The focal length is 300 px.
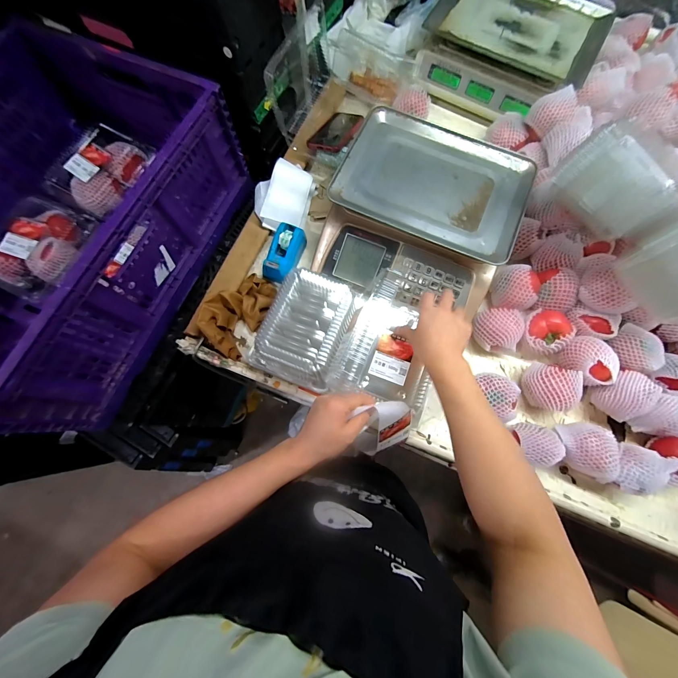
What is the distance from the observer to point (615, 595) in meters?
0.593

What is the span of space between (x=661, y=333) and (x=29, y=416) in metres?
1.047

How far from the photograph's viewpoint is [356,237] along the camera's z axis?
55.6 centimetres

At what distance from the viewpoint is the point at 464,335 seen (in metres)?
0.413

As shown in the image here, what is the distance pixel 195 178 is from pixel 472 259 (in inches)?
20.07

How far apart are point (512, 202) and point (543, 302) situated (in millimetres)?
190

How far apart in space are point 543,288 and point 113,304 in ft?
2.434

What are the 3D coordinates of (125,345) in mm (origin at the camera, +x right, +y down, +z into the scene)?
(-384, 11, 539)

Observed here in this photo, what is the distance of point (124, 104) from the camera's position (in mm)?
630

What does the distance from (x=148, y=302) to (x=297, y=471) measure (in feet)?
1.391

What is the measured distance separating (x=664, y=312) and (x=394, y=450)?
1.085 meters

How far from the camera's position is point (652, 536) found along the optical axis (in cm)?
49.0

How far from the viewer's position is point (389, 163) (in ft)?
1.794

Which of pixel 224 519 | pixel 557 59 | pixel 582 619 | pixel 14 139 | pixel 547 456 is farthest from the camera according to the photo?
pixel 557 59

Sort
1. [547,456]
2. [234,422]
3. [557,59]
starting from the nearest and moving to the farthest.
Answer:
[547,456]
[557,59]
[234,422]

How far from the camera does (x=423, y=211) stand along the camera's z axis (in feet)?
1.737

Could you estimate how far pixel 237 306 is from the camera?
566 mm

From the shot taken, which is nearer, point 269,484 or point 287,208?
point 269,484

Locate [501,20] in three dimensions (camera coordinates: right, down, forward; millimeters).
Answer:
(349, -685, 644)

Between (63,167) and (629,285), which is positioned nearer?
(629,285)

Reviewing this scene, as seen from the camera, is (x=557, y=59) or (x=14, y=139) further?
(x=557, y=59)

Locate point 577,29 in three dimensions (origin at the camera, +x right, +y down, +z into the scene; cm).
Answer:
(50.1, -65.1, 63.0)

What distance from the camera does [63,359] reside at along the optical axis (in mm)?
441
